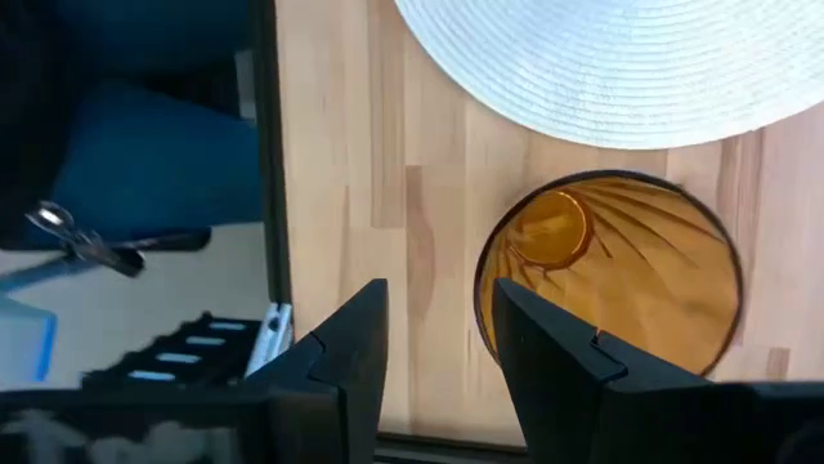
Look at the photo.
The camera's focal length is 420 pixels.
**Question:** Report fingertip-to-upright amber cup seen at (605, 277) range. I need it in mm.
**Answer:** 228 mm

